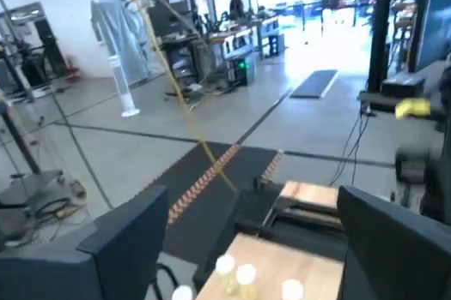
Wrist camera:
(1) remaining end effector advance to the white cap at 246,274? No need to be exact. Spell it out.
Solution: twenty-one centimetres
